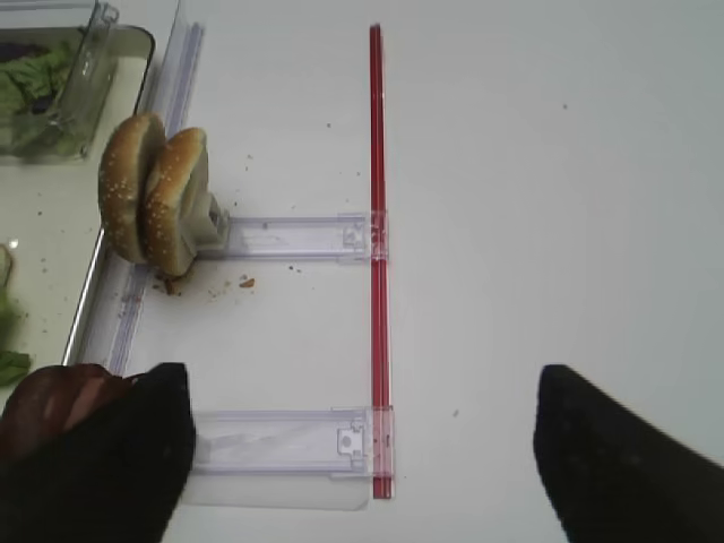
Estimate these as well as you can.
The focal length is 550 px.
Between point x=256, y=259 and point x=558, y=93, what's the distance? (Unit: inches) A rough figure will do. Roughly 11 inches.
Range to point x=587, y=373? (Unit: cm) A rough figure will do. Point x=587, y=373 sits about 34 centimetres away.
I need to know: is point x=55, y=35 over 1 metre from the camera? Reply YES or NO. NO
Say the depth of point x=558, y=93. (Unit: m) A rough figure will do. Maybe 0.46 metres.
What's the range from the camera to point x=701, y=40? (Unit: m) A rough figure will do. 0.49 metres or so.
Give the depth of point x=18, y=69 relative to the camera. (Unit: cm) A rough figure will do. Maybe 45 centimetres.
